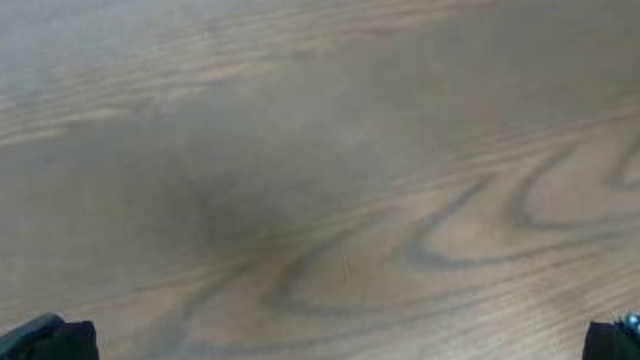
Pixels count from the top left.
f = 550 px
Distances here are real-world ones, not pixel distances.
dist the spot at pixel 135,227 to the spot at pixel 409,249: 23 cm
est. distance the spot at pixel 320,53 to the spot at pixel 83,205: 26 cm
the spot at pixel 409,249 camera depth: 45 cm
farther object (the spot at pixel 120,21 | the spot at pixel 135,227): The spot at pixel 120,21
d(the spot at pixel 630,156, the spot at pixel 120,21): 51 cm
